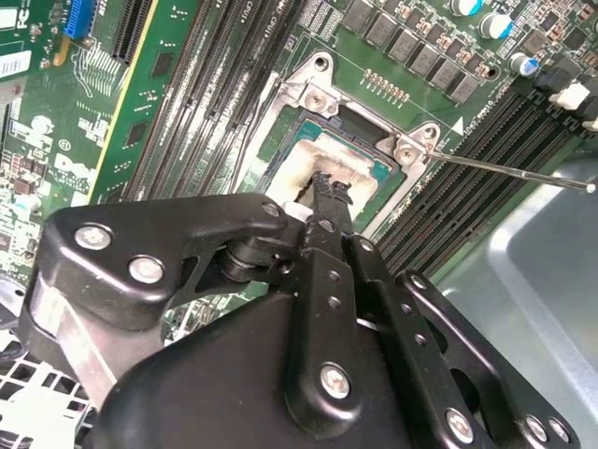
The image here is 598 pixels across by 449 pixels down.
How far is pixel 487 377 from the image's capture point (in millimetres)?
95

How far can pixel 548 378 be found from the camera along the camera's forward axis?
0.136 m

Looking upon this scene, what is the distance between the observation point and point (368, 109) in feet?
0.512

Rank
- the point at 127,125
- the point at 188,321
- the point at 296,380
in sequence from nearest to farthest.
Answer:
the point at 296,380
the point at 127,125
the point at 188,321

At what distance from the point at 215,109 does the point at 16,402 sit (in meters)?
0.219

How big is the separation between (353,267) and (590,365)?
9.3 cm

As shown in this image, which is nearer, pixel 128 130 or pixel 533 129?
pixel 128 130

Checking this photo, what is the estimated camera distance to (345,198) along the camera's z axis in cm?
15.4

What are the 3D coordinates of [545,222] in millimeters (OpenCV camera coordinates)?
(115, 0, 170)

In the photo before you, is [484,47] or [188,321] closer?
[484,47]

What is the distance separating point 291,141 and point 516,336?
12.6cm

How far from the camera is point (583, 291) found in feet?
0.465

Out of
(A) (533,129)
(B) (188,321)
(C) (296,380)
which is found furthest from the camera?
(B) (188,321)

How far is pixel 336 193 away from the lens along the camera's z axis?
154mm

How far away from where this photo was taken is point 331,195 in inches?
5.94

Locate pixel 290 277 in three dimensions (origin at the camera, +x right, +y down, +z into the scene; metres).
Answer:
(-0.002, 0.015, 0.101)

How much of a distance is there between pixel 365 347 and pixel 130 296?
5.1cm

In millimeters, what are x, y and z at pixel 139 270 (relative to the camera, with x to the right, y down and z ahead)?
(-29, 9, 67)

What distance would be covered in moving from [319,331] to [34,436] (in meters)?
0.240

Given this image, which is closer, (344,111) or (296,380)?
(296,380)

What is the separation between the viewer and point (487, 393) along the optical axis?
9.3cm

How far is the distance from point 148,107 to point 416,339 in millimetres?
124

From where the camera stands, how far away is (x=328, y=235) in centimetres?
12.0
